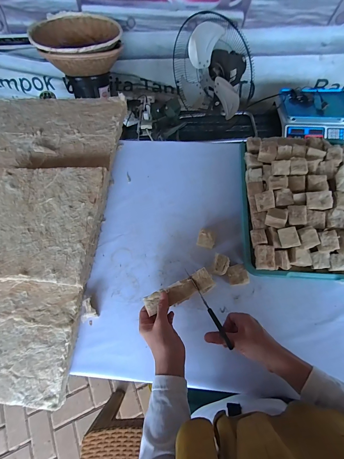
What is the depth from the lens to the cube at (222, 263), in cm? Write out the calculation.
Opposite edges: (221, 254), (221, 276)
Physical size parallel to the image plane: about 4.9 cm
Apparent size = 276 - 254 = 22 px
Focal length: about 230 px
Distance from the camera = focal length * physical size / apparent size = 230 * 4.9 / 22 = 51.2 cm
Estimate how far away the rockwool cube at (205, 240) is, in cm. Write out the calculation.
Opposite edges: (205, 228), (205, 248)
Physical size parallel to the image plane: about 4.7 cm
Apparent size = 248 - 228 = 20 px
Distance from the camera = focal length * physical size / apparent size = 230 * 4.7 / 20 = 54.0 cm
